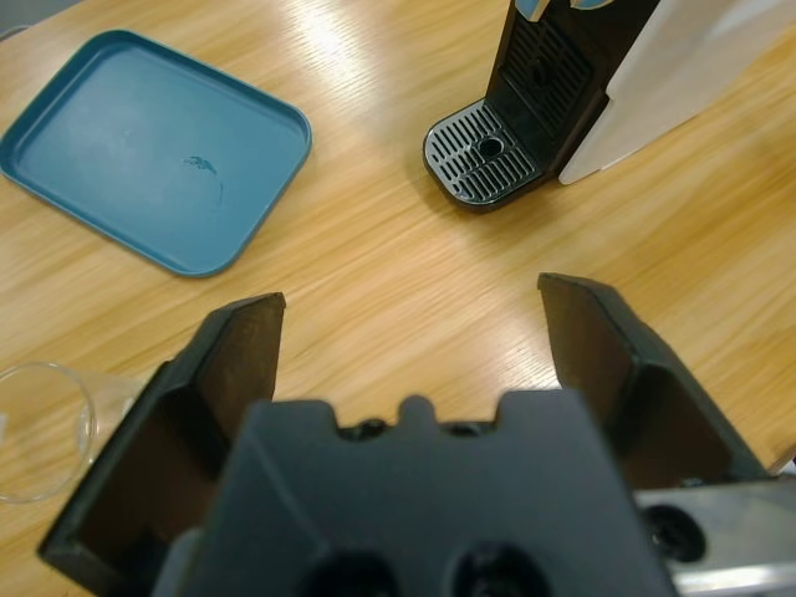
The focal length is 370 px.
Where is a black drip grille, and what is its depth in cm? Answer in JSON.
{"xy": [545, 69], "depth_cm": 23.6}
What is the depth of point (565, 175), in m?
0.30
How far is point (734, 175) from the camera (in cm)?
32.5
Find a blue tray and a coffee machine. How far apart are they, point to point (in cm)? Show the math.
Blue tray: pixel (172, 156), depth ≈ 31.1 cm
Coffee machine: pixel (592, 77), depth ≈ 21.1 cm
Difference in the image plane ≈ 30.5 cm
Depth difference = 31.1 - 21.1 = 10.0 cm
Distance = sqrt(difference in the image plane^2 + depth difference^2) = sqrt(30.5^2 + 10.0^2) = 32.1 cm
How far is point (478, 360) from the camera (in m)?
0.28
